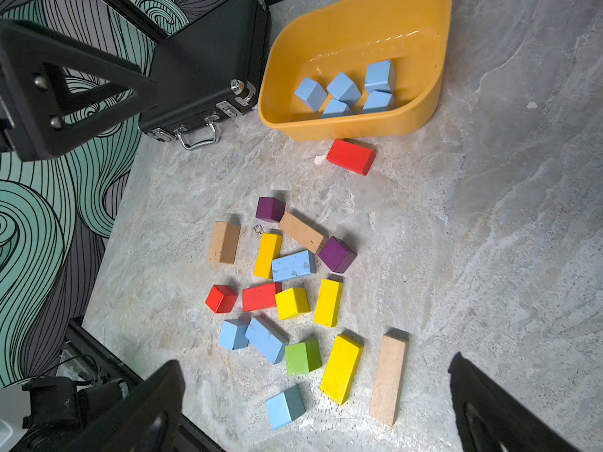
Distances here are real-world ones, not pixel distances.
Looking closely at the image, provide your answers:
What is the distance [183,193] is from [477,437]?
0.555m

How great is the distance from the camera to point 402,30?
13.86 inches

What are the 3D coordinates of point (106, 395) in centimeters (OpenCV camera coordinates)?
(-31.9, 25.9, 45.6)

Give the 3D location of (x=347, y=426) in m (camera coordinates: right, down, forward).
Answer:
(0.051, 0.203, 0.293)

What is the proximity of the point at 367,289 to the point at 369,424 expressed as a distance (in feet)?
0.423

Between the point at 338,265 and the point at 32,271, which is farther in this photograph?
the point at 32,271

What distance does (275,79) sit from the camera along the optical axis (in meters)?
0.417

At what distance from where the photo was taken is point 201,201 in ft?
1.663

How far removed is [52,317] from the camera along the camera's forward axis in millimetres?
652

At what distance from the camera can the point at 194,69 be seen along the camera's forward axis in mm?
506

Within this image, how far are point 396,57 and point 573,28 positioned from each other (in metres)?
0.182

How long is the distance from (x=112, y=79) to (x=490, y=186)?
1.118 ft

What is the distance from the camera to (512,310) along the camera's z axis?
24.3cm

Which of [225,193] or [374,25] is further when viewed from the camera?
[225,193]

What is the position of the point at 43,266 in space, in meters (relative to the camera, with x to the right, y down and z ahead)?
(-0.585, 0.085, 0.629)

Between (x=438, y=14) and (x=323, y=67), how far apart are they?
172 millimetres

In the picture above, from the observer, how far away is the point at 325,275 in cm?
34.7

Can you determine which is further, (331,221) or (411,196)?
(331,221)

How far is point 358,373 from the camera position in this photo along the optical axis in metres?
0.300

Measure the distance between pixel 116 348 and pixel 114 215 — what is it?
34.0cm

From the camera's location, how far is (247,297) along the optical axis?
38.4cm

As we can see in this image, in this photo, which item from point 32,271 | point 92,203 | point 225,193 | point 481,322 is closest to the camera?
point 481,322

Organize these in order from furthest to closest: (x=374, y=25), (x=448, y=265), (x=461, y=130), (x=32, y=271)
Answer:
(x=32, y=271) > (x=374, y=25) > (x=461, y=130) > (x=448, y=265)
